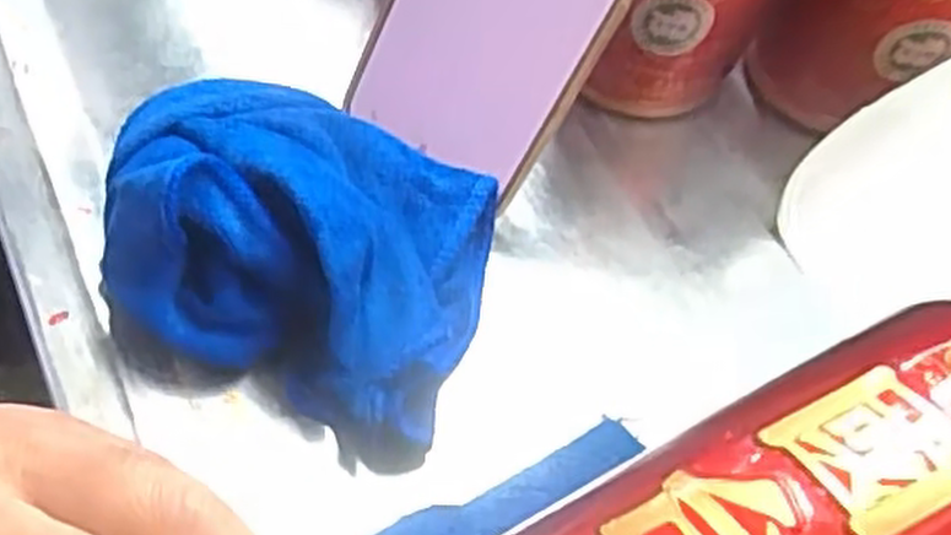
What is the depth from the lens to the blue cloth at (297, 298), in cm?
32.2
